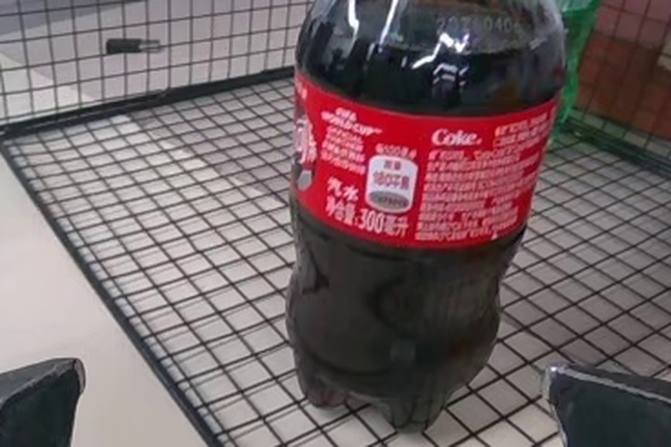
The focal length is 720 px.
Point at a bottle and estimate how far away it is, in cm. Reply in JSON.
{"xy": [433, 40], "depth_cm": 15.2}
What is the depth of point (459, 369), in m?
0.20
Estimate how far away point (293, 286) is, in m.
0.21
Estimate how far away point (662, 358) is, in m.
0.24
